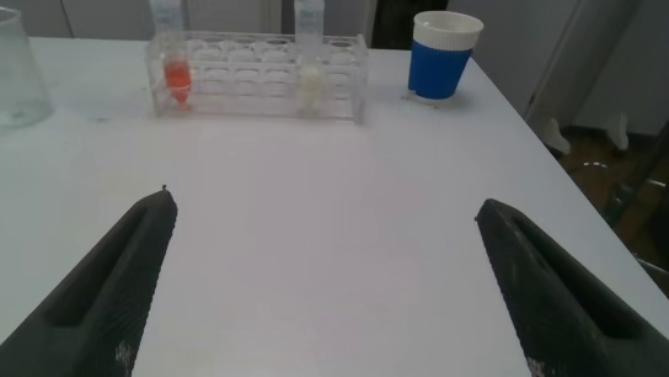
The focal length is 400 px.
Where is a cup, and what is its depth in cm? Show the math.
Position in the image: (448, 30)
Edges: (412, 55), (466, 60)
Apparent size = sqrt((466 - 412)^2 + (60 - 55)^2) = 54 px
Physical size: about 6.1 cm
Distance from the camera = focal length * physical size / apparent size = 400 * 6.1 / 54 = 45.2 cm
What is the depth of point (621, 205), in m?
0.993
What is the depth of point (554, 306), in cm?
8.4
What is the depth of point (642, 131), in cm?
170.7
